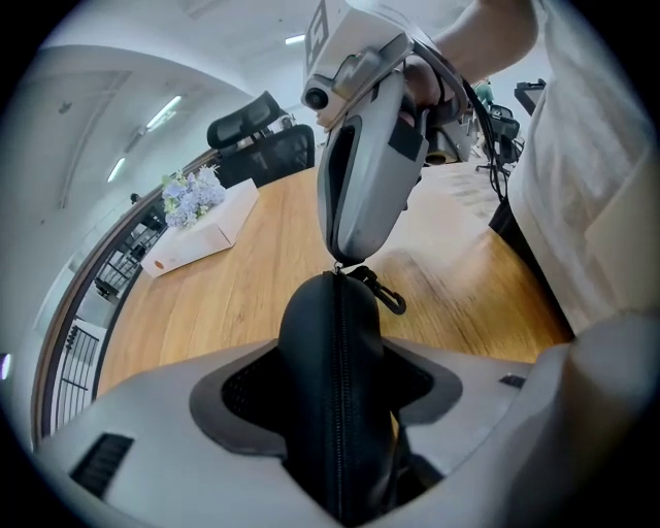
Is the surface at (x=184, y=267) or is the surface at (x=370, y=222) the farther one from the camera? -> the surface at (x=184, y=267)
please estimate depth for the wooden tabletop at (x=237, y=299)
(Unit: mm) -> 188 mm
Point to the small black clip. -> (x=391, y=301)
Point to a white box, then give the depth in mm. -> (x=200, y=239), 250 mm
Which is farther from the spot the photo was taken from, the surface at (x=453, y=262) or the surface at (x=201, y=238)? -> the surface at (x=201, y=238)
